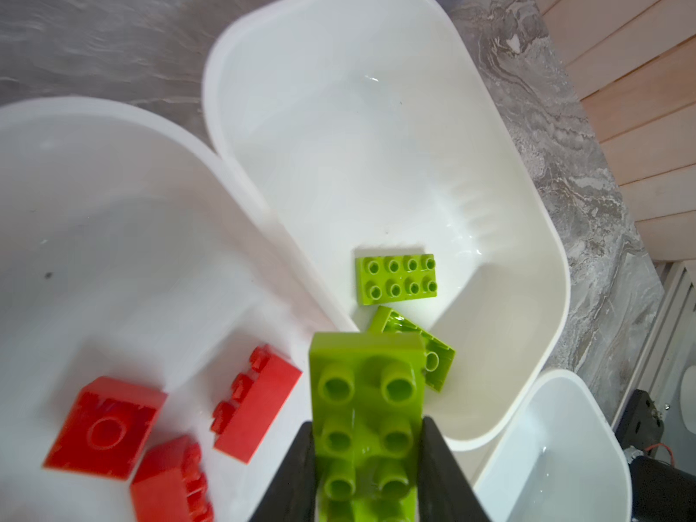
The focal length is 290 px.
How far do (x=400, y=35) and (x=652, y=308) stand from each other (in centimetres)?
47.7

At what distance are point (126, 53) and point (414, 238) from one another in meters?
0.207

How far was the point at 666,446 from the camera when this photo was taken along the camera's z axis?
35.8 centimetres

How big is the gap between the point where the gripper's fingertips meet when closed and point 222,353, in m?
0.113

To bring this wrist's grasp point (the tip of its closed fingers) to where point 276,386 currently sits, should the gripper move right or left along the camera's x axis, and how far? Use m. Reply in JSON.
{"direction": "left", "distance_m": 0.042}

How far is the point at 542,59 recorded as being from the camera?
325mm

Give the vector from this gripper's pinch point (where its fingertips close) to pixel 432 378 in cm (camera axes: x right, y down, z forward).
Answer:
(5.6, 2.6, 11.2)

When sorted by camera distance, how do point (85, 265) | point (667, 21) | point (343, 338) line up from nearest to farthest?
point (343, 338) < point (85, 265) < point (667, 21)

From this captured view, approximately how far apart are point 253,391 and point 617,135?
54.4 centimetres

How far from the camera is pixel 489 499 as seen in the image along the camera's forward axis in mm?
242

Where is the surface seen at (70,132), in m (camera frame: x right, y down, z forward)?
(-0.099, -0.043, 0.112)

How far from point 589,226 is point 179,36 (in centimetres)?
42.9

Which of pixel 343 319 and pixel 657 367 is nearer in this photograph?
pixel 343 319

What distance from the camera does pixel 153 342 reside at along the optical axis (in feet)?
0.534

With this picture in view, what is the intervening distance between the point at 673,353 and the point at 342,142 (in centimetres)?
54.2

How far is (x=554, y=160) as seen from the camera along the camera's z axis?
31.9cm

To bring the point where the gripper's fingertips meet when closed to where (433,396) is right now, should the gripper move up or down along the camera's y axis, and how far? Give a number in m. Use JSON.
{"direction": "down", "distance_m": 0.036}

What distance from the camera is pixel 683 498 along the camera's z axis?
254 mm

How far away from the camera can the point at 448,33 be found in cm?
18.2

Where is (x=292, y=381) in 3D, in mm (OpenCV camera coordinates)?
(-29, 60, 156)

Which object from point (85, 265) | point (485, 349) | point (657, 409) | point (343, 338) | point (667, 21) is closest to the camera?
point (343, 338)

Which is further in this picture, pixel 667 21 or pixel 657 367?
pixel 657 367

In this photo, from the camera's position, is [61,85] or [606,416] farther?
[606,416]

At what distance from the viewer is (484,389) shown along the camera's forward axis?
0.190 meters

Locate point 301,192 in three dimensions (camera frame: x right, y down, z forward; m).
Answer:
(-0.031, -0.043, 0.201)

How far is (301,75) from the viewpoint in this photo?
0.616 feet

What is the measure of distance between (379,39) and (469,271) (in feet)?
0.587
